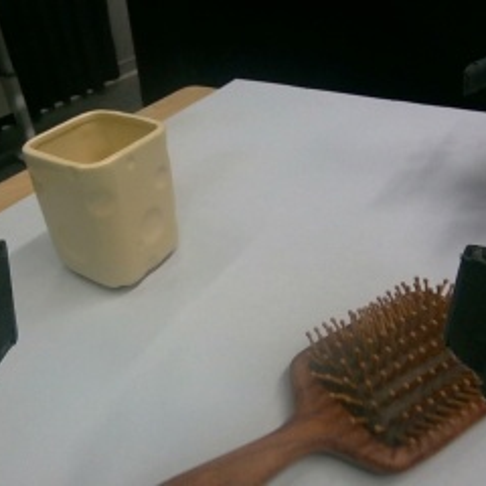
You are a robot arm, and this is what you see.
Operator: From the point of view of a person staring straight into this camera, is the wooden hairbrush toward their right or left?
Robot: left
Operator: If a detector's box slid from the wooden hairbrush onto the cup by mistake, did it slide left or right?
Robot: left
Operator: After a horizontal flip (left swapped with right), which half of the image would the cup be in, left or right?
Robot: right
